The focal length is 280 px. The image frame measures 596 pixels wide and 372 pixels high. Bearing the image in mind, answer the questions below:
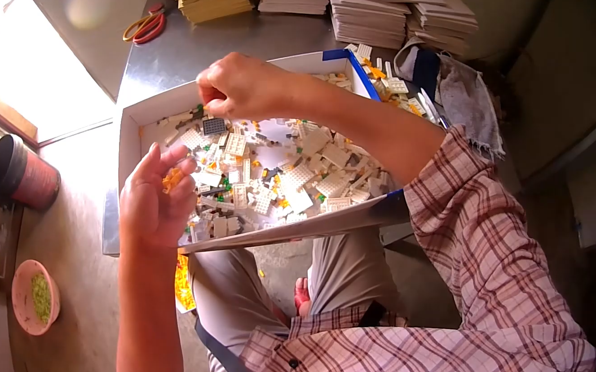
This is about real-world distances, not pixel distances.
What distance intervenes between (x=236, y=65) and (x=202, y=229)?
0.20 metres

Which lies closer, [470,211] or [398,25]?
[470,211]

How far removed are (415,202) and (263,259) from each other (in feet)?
2.60

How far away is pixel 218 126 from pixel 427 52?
39.8cm

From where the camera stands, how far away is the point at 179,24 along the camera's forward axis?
0.51 m

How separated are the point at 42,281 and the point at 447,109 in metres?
1.64

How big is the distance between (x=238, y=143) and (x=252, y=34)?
0.28 meters

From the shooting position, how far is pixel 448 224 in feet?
0.94

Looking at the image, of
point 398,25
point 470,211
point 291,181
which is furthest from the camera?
point 398,25

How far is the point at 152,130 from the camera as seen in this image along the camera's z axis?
38.4 cm

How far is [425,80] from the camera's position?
1.425ft

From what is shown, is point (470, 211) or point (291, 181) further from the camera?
point (291, 181)

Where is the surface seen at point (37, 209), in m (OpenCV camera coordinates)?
(-1.397, 0.128, 1.000)

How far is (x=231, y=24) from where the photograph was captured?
50.4 centimetres

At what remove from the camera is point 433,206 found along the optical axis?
0.911ft

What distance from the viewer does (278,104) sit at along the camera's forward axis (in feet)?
0.86

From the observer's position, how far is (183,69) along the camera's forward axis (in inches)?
17.34

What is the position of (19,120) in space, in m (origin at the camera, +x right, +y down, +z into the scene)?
(-1.871, -0.481, 1.126)

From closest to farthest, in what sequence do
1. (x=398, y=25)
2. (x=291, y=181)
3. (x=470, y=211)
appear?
1. (x=470, y=211)
2. (x=291, y=181)
3. (x=398, y=25)

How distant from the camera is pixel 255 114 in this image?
0.28m

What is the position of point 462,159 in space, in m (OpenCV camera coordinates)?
(0.172, -0.027, 0.249)

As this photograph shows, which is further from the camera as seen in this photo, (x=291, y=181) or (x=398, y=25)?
(x=398, y=25)

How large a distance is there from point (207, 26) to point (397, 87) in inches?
16.02
